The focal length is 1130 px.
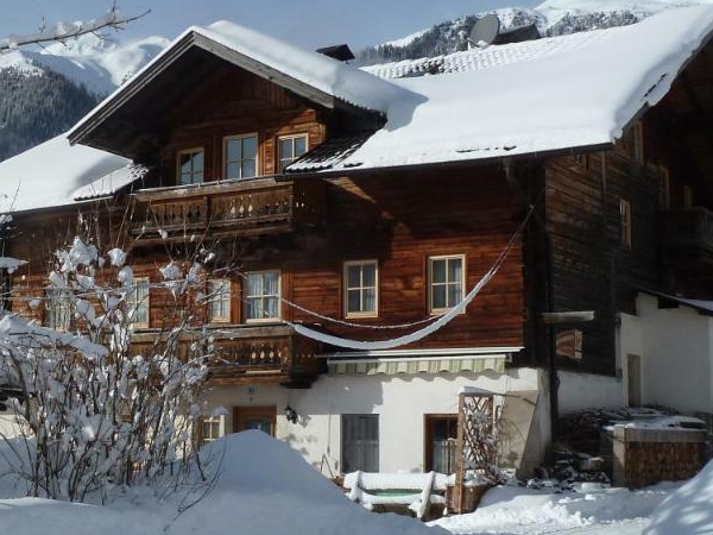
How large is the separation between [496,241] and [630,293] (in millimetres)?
4868

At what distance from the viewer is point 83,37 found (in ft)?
18.6

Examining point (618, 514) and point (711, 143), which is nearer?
point (618, 514)

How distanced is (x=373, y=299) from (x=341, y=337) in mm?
1015

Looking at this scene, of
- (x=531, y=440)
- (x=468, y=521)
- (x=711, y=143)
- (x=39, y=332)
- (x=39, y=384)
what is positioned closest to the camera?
(x=39, y=332)

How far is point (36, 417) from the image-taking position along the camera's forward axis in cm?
991

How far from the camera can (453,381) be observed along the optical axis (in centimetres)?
2225

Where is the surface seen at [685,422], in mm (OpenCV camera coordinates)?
(6620, 3160, 23818)

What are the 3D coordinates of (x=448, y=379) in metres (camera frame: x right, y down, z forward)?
(1.77, 2.18, 22.29)

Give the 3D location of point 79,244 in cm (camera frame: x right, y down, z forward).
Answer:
(-272, -23, 1095)

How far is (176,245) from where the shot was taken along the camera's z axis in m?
23.0

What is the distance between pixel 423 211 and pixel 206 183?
14.9 feet

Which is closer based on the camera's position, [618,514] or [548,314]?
[618,514]

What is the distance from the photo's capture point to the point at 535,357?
2201 centimetres

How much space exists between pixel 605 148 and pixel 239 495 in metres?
11.2

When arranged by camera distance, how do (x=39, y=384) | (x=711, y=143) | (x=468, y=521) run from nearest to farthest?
(x=39, y=384), (x=468, y=521), (x=711, y=143)

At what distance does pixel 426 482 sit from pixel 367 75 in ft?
30.9

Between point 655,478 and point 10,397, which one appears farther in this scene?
point 655,478

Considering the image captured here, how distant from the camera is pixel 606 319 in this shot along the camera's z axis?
24.7 metres

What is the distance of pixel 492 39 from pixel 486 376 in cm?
1358

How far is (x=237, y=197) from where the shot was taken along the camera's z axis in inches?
921

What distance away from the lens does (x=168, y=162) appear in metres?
25.8

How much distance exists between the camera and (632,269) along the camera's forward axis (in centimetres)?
2625
